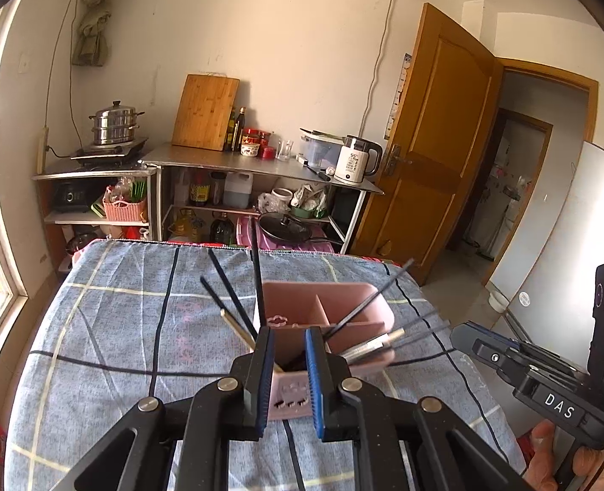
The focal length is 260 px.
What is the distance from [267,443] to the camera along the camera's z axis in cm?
23.0

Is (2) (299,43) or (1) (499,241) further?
(1) (499,241)

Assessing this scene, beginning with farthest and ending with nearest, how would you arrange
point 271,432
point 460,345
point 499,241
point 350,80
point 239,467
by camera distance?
point 499,241 → point 350,80 → point 271,432 → point 239,467 → point 460,345

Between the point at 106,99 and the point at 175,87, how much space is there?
452 mm

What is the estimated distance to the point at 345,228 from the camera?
150.6 centimetres

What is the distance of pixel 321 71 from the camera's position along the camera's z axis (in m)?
1.33

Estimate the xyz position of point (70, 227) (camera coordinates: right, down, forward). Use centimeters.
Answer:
(-133.6, -14.2, 106.6)

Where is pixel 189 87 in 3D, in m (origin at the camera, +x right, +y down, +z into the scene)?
(-0.619, -0.910, 1.178)

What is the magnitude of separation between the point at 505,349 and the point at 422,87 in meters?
1.50

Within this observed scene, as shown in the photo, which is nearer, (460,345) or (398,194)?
(460,345)

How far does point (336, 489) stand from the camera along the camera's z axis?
0.627 ft

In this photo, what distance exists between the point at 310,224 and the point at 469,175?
119.7 centimetres

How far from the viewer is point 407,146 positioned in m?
1.33

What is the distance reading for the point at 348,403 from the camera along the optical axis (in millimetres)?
73

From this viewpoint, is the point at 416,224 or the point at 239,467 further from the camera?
the point at 416,224

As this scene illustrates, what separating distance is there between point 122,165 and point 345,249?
124.1 centimetres

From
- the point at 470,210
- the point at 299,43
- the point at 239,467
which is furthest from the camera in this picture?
the point at 470,210

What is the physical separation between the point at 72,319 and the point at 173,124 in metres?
1.37

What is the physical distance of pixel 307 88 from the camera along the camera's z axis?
137.2 centimetres

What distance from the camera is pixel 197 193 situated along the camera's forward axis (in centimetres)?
140.3

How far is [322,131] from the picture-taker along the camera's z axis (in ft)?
5.03

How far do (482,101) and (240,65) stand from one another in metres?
1.54

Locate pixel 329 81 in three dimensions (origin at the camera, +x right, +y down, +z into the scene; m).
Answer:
(0.176, -1.012, 1.371)
